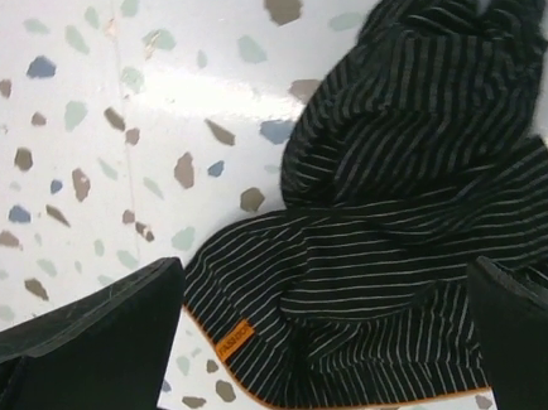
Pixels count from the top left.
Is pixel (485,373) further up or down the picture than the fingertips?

down

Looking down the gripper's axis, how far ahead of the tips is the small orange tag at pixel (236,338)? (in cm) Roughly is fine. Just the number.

4

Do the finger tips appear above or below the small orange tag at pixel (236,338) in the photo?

above

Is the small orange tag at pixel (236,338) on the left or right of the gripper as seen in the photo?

left

